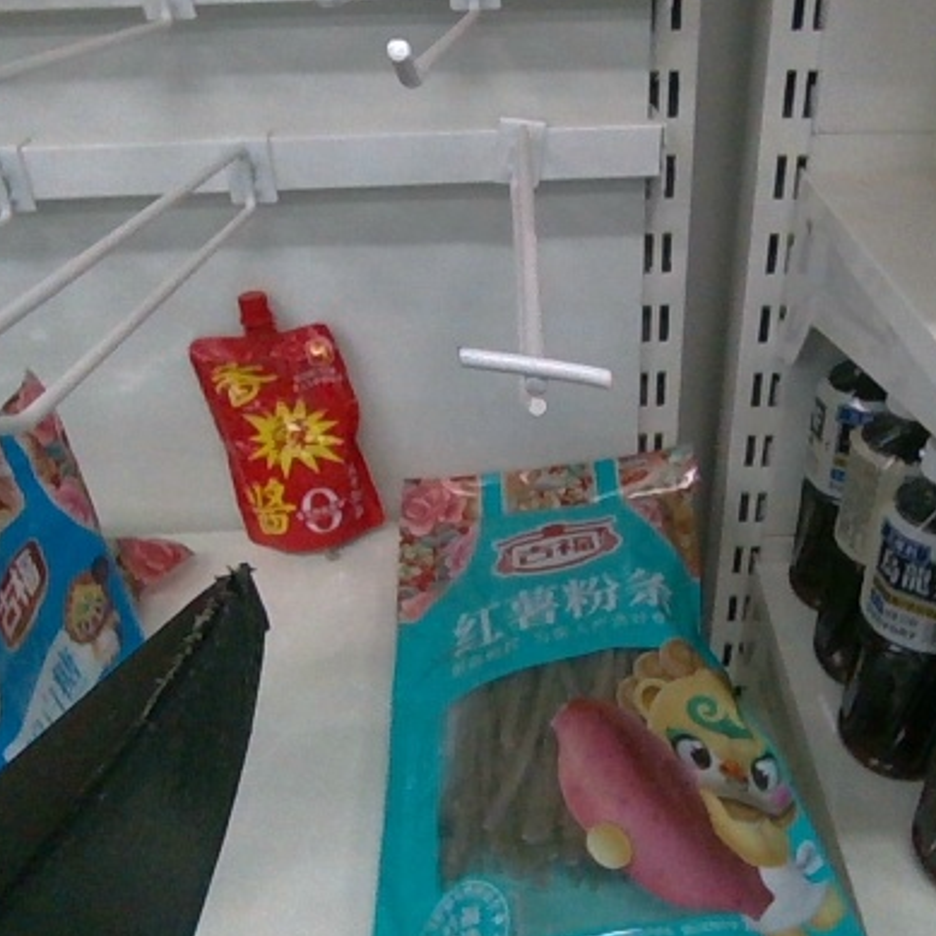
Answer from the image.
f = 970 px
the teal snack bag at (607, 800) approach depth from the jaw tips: 7.7 in
